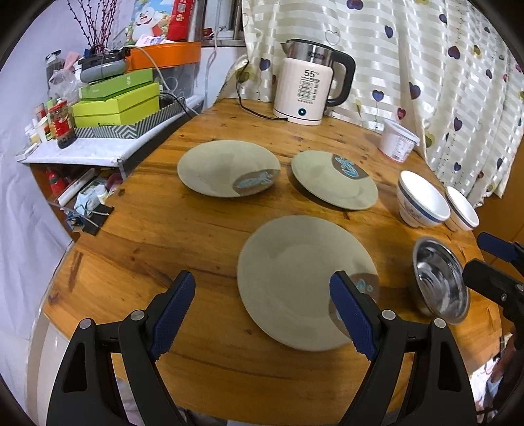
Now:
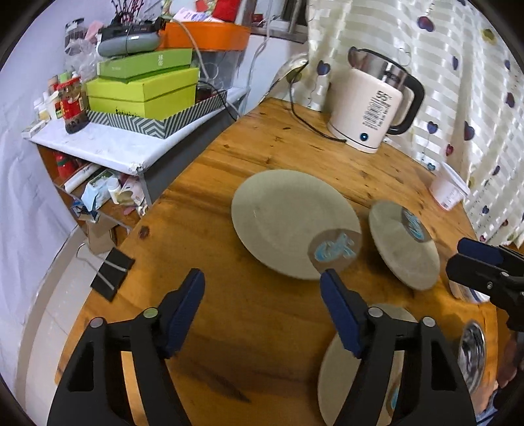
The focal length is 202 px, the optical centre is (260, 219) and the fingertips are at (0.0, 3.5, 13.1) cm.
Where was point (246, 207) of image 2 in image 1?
[188, 164]
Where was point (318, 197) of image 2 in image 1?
[244, 152]
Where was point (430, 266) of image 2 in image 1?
[366, 195]
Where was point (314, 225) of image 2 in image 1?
[240, 169]
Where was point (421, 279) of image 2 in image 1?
[356, 204]
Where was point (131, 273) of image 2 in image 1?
[111, 215]
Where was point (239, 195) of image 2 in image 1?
[184, 159]
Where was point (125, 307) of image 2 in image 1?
[104, 236]
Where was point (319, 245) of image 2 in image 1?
[243, 180]
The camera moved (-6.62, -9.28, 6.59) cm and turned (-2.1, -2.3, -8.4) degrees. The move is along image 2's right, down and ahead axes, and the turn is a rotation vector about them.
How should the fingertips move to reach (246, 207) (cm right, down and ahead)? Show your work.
Match in image 1: (188, 164)
Lens distortion: too large to triangulate
Estimated depth: about 21.2 cm
Right of the camera = (x - centre x) * depth / focal length = (246 - 260) * 21.2 / 202 = -1.5 cm
Down from the camera = (y - centre y) * depth / focal length = (207 - 219) * 21.2 / 202 = -1.3 cm
From the fingertips = (right, down, depth) - fingertips = (-1.5, -1.3, 21.2) - (0.0, 3.5, 13.1) = (-1.5, -4.8, 8.1) cm
Would closing now pinch that exact spot? no
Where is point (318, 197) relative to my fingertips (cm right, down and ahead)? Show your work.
Match in image 1: (244, 152)
Lens distortion: small
Corrected for the turn = (244, 152) rotated by (2.1, 2.3, 8.4) degrees = (263, 143)
Shift in x = 263 - 318 = -55 px
Pixels from centre = 263 - 260 = 3 px
Depth = (focal length * move right - pixels from centre * move ahead) / shift = (202 * (-6.62) - 3 * 6.59) / (-55) = (-1337.24 - 19.77) / (-55) = -1357.01 / (-55) = 24.7 cm
Right of the camera: about 7.3 cm
Down from the camera: about -2.8 cm
From the fingertips = (right, down, depth) - fingertips = (7.3, -2.8, 24.7) - (0.0, 3.5, 13.1) = (7.3, -6.3, 11.6) cm
Would closing now pinch that exact spot? no
